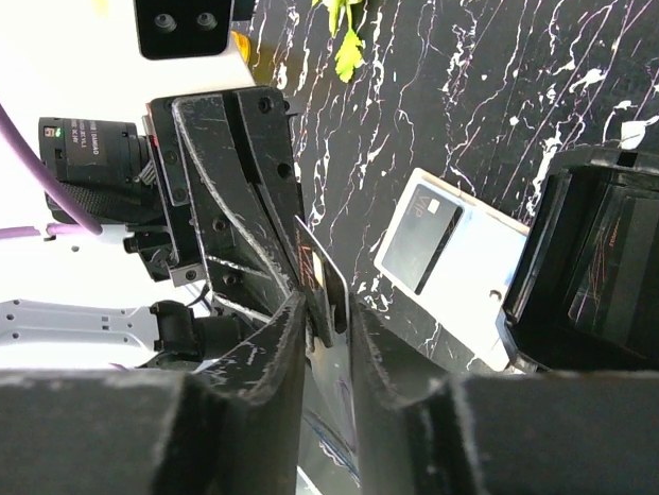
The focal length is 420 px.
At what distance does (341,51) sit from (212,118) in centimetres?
33.5

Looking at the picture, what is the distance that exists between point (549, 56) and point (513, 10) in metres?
0.05

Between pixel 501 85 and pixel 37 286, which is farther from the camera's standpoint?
pixel 37 286

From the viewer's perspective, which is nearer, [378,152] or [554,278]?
[554,278]

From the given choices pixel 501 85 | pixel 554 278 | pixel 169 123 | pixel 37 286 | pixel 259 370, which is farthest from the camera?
pixel 37 286

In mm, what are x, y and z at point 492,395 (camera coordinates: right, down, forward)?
(13, 12, 33)

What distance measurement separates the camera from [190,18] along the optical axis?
0.596ft

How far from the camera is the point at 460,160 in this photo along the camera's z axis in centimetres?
34.6

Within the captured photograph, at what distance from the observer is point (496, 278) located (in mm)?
311

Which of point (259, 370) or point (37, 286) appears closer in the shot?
point (259, 370)

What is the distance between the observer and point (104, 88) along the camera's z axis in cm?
68.3

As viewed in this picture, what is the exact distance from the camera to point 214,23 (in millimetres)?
189

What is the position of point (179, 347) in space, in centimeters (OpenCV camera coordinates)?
(-18.8, 12.6, 52.2)

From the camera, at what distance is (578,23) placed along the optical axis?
277 millimetres

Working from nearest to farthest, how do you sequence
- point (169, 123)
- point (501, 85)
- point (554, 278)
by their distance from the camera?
1. point (169, 123)
2. point (554, 278)
3. point (501, 85)

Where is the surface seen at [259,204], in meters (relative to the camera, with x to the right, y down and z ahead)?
(-0.031, -0.019, 0.185)

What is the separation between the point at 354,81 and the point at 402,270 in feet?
0.72

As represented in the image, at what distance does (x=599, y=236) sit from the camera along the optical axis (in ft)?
0.84

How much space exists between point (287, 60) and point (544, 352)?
49.4cm

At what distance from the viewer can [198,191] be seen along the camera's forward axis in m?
0.20

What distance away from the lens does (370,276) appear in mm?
423

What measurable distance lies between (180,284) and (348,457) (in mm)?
303

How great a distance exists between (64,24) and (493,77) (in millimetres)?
648
